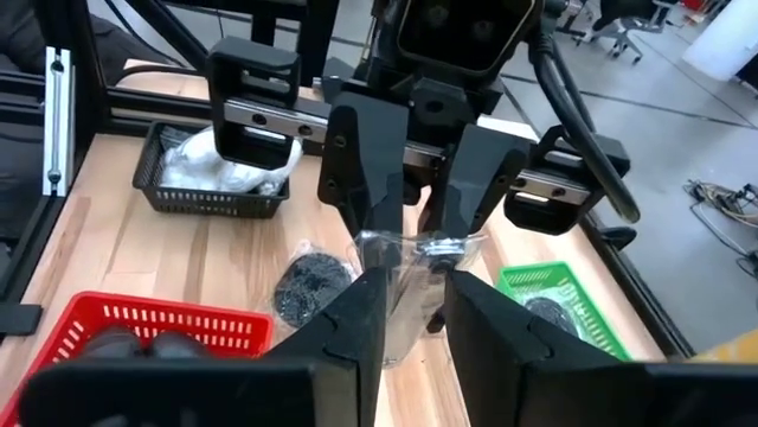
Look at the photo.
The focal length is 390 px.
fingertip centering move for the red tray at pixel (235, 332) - Left: 5.4 inches and down: 6.3 inches.
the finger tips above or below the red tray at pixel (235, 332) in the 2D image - Above.
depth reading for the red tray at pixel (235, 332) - 13.3 inches.
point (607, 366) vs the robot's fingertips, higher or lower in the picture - Lower.
